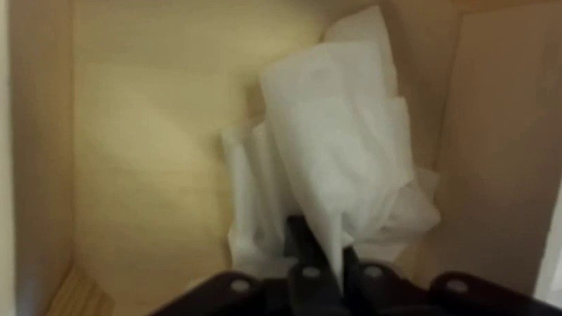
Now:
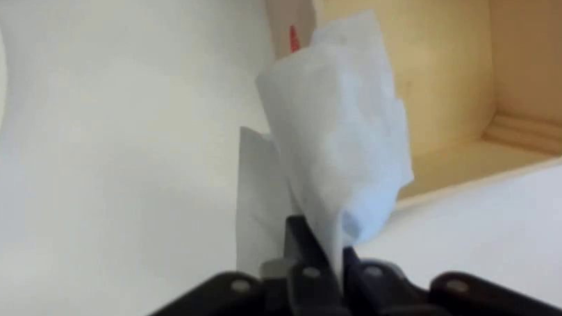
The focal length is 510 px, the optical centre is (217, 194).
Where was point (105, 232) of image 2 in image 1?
out of view
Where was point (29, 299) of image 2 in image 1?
out of view
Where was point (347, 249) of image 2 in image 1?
on the gripper
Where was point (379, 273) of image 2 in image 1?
on the gripper
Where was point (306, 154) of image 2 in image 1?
moved
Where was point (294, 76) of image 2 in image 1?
moved
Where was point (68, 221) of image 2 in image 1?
out of view
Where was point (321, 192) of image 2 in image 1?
moved
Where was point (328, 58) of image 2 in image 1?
moved
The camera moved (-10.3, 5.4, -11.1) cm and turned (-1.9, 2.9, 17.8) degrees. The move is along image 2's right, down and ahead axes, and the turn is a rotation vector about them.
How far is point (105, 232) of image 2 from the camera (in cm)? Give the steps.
Same point in image 1: out of view, so can't triangulate
Depth by eye ≈ 27.9 cm
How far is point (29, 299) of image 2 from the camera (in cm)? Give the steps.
Same point in image 1: out of view, so can't triangulate
Depth by eye ≈ 28.0 cm
